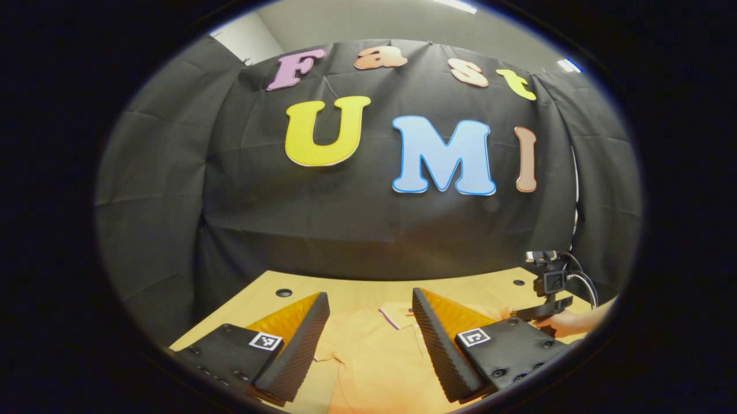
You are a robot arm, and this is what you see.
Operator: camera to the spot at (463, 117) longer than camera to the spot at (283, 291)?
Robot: Yes.
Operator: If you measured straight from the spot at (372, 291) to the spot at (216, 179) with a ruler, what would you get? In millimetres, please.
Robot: 881
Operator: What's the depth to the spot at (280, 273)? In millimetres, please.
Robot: 631
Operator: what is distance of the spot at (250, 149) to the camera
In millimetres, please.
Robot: 633
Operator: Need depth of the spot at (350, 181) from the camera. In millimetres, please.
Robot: 628
